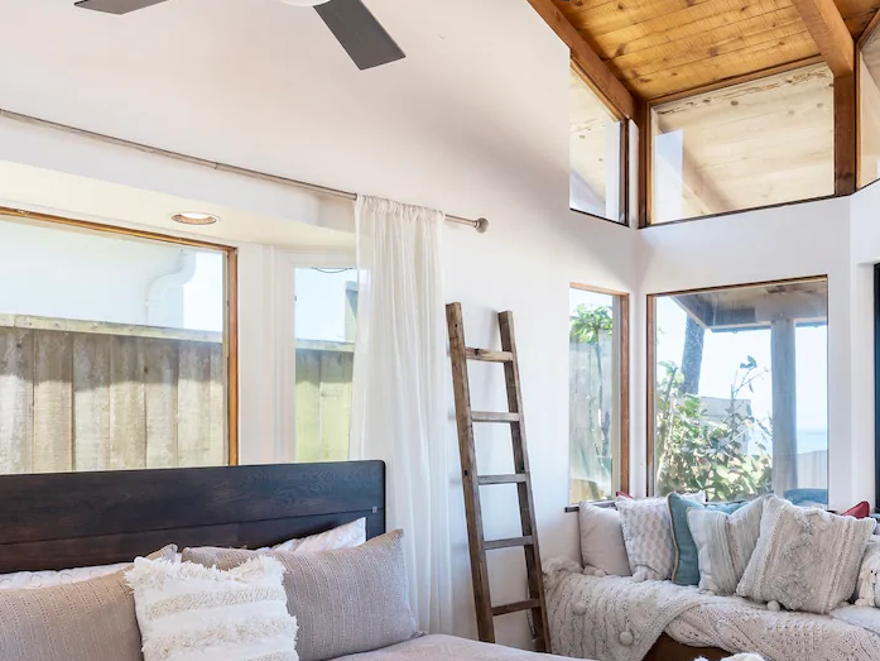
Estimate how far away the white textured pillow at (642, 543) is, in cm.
414.1
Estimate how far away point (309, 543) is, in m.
3.016
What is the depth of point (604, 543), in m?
4.273
